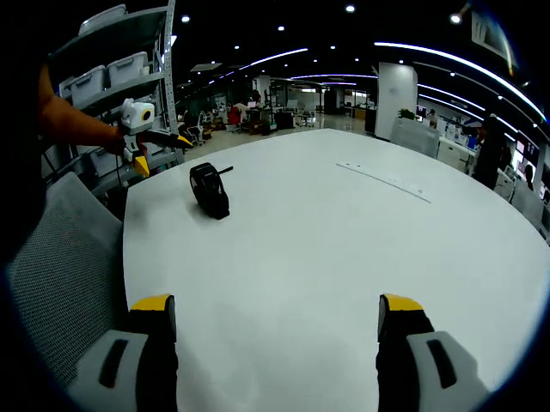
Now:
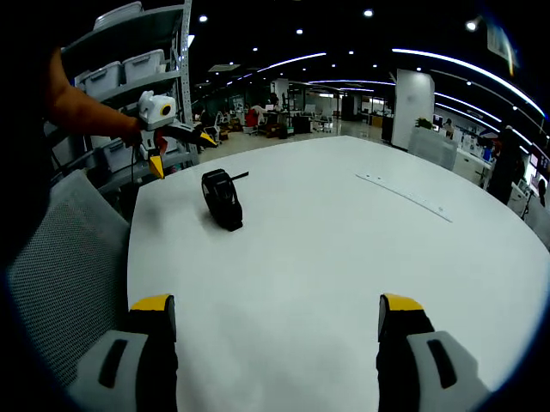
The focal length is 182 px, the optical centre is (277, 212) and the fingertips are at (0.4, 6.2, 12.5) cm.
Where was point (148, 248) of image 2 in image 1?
[141, 245]
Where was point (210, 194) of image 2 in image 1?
[198, 186]
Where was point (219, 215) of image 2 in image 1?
[207, 205]
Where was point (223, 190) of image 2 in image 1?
[210, 182]
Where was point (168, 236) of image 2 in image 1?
[160, 230]
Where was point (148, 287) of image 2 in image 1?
[143, 284]
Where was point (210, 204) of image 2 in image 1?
[198, 196]
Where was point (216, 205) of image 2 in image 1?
[204, 196]
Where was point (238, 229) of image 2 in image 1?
[226, 218]
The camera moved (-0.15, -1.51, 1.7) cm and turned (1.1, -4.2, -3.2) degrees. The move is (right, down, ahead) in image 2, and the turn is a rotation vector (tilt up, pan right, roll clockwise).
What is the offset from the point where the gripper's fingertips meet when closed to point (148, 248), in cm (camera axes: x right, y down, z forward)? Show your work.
Same point in image 1: (141, 245)
Lens distortion: too large to triangulate
Depth by eye: about 25.7 cm
Right of the camera: about -22.8 cm
Down from the camera: about 6.3 cm
From the fingertips = (right, down, depth) - fingertips = (-22.8, 6.3, 25.7) - (0.4, 6.2, 12.5) = (-23.2, 0.1, 13.2) cm
Between the fingers? no
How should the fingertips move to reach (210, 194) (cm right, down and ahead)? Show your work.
Same point in image 1: (198, 186)
Lens distortion: small
Corrected for the turn = (198, 186) rotated by (-1.1, 4.2, 3.2) degrees = (215, 186)
Disparity in y = 186 - 194 = -8 px, too small to triangulate
Depth by eye: about 28.4 cm
Right of the camera: about -10.9 cm
Down from the camera: about -3.0 cm
From the fingertips = (right, down, depth) - fingertips = (-10.9, -3.0, 28.4) - (0.4, 6.2, 12.5) = (-11.3, -9.2, 15.9) cm
Between the fingers? no
